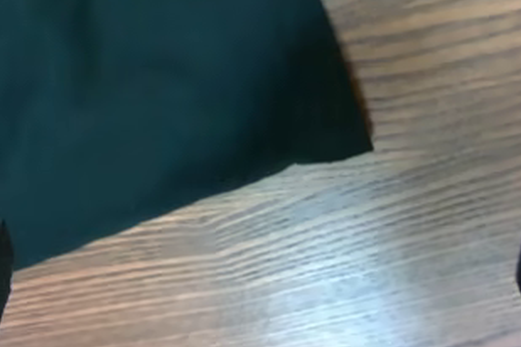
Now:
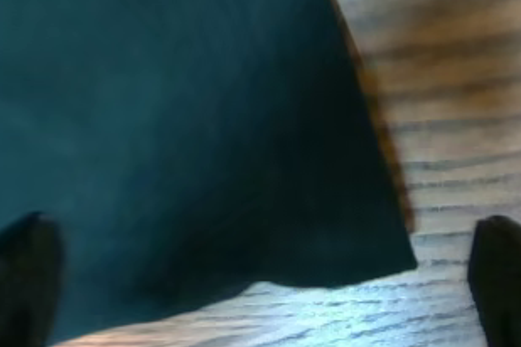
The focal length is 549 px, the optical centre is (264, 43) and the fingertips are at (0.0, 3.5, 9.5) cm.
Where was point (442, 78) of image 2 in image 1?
[383, 53]
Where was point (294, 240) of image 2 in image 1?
[310, 137]
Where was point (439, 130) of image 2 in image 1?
[383, 80]
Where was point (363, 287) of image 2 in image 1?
[345, 166]
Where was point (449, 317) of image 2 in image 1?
[390, 180]
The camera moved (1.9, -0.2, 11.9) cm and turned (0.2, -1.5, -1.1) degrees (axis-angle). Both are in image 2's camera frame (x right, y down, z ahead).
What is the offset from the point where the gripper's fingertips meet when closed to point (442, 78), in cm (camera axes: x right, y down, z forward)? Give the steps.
Match in image 1: (383, 53)
Lens distortion: small
Corrected for the turn = (383, 53) rotated by (-0.2, 1.5, 1.1) degrees = (398, 57)
Shift in x = 398 - 442 = -44 px
Pixels from centre = 398 - 264 = 134 px
Depth = (focal length * move right - pixels from centre * move ahead) / shift = (549 * 1.9 - 134 * 11.9) / (-44) = (1043.1 - 1594.6) / (-44) = -551.5 / (-44) = 12.5 cm
Right of the camera = (x - centre x) * depth / focal length = (442 - 264) * 12.5 / 549 = 4.1 cm
Down from the camera = (y - centre y) * depth / focal length = (78 - 43) * 12.5 / 549 = 0.8 cm
From the fingertips = (right, down, depth) - fingertips = (4.1, 0.8, 12.5) - (0.0, 3.5, 9.5) = (4.1, -2.7, 3.0) cm
Between the fingers? no
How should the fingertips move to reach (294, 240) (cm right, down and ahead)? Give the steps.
Match in image 1: (310, 137)
Lens distortion: small
Corrected for the turn = (310, 137) rotated by (-0.2, 1.5, 1.1) degrees = (323, 140)
Shift in y = 140 - 240 = -100 px
Pixels from centre = 140 - 43 = 97 px
Depth = (focal length * move down - pixels from centre * move ahead) / shift = (549 * (-0.2) - 97 * 11.9) / (-100) = (-109.8 - 1154.3) / (-100) = -1264.1 / (-100) = 12.6 cm
Right of the camera = (x - centre x) * depth / focal length = (294 - 264) * 12.6 / 549 = 0.7 cm
Down from the camera = (y - centre y) * depth / focal length = (240 - 43) * 12.6 / 549 = 4.5 cm
From the fingertips = (right, down, depth) - fingertips = (0.7, 4.5, 12.6) - (0.0, 3.5, 9.5) = (0.7, 1.0, 3.1) cm
Between the fingers? no
